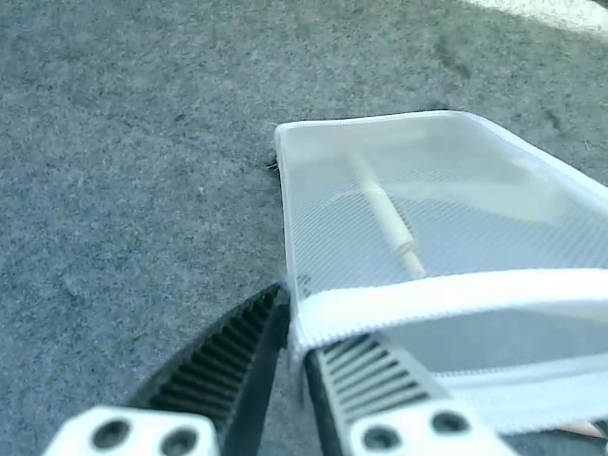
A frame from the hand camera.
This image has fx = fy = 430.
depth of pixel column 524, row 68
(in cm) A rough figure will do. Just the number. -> 29
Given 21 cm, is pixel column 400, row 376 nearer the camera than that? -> yes
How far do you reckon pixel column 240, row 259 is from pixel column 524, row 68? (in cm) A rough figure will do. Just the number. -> 23
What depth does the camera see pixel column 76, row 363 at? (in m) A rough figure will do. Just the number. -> 0.26
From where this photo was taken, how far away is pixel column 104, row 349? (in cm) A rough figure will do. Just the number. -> 26
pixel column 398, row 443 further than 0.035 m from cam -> yes
